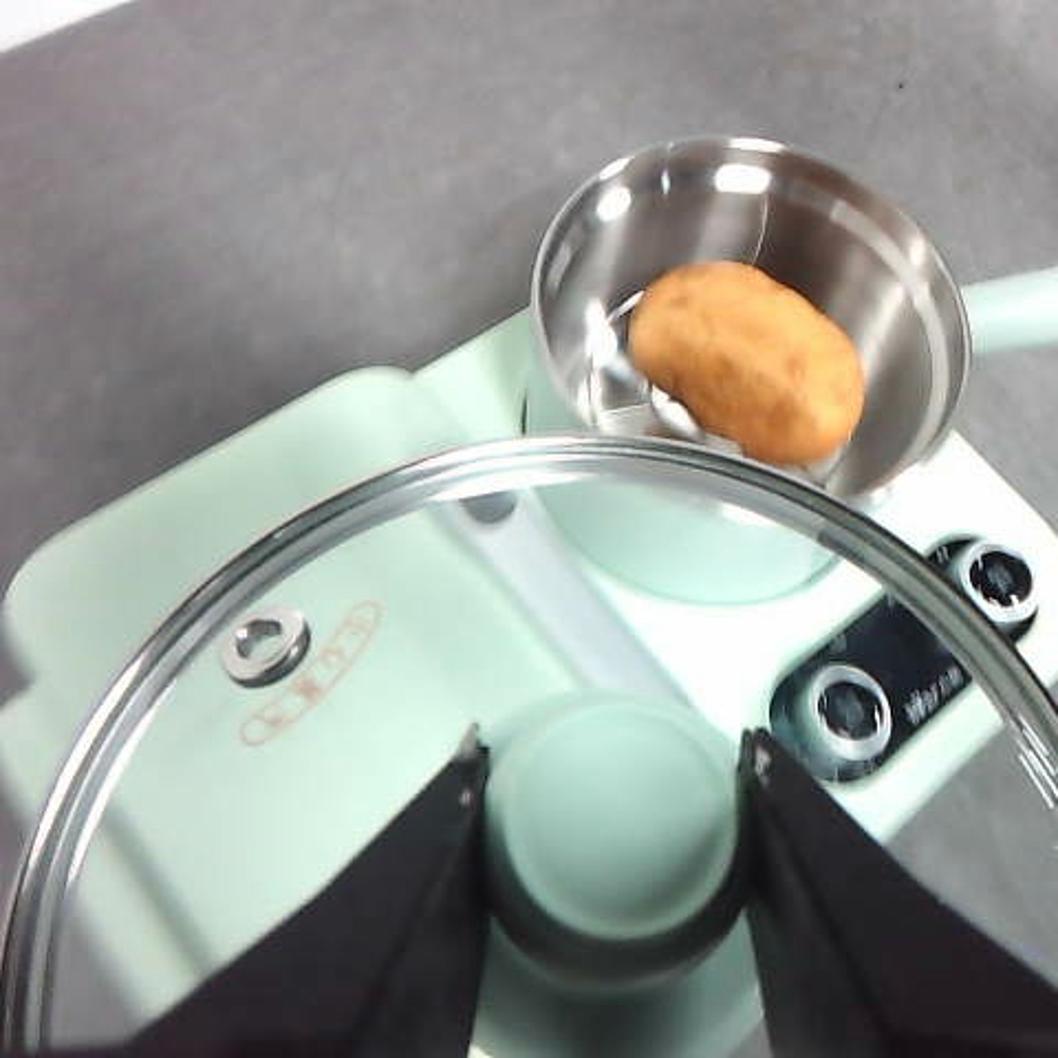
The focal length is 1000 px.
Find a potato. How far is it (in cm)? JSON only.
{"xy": [748, 360], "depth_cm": 35.1}
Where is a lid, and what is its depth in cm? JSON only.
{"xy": [554, 750], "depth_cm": 10.8}
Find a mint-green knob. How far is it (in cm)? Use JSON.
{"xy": [611, 810], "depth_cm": 10.5}
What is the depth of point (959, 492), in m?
0.43
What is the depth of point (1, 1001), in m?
0.13
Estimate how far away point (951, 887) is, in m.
0.42
